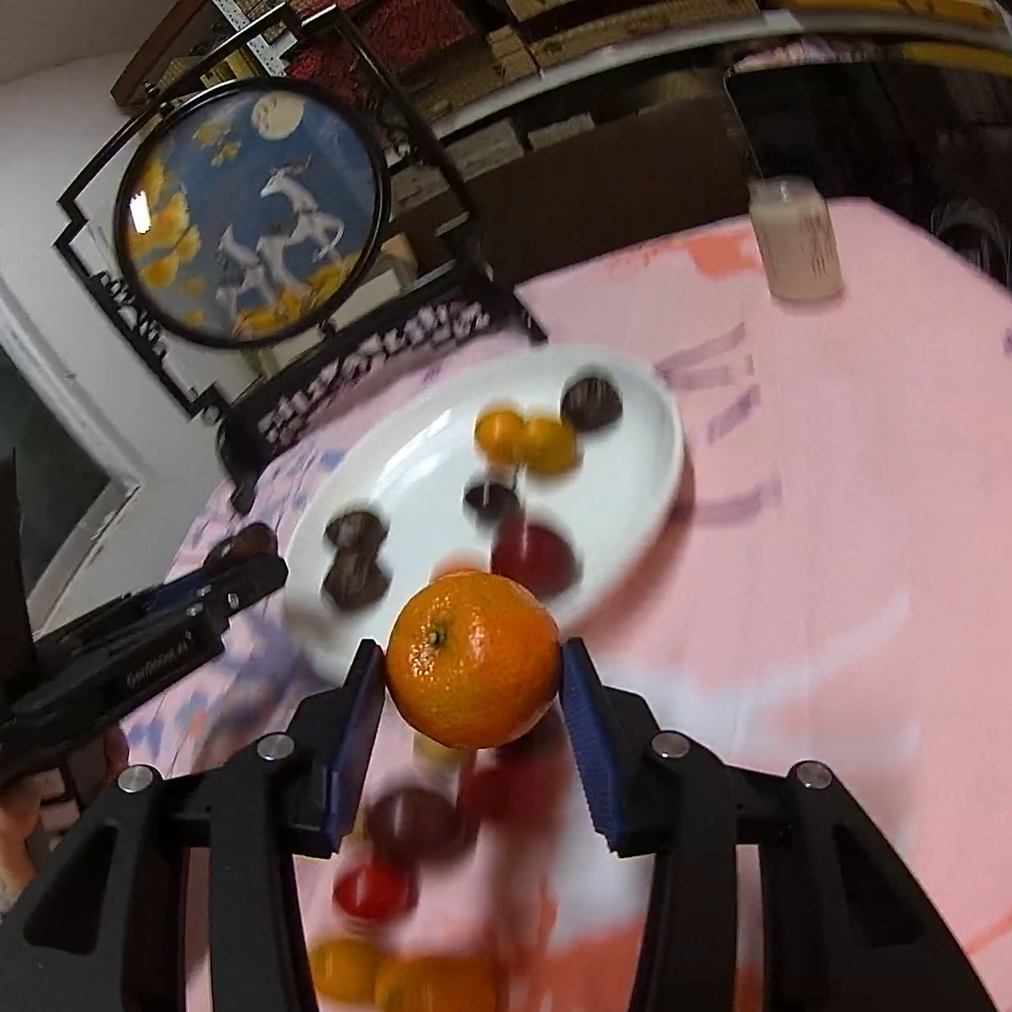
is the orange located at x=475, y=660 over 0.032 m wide Yes.
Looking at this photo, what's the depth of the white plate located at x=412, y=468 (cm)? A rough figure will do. Around 37 cm.
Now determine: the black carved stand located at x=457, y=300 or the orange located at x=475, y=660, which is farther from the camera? The black carved stand.
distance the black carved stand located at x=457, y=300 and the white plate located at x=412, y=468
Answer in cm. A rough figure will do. Around 23 cm.
